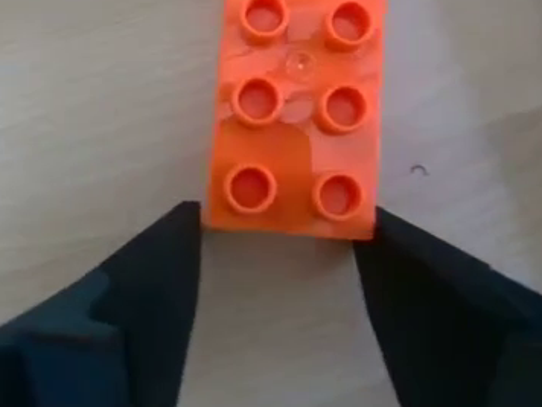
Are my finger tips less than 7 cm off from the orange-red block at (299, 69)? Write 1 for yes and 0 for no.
1
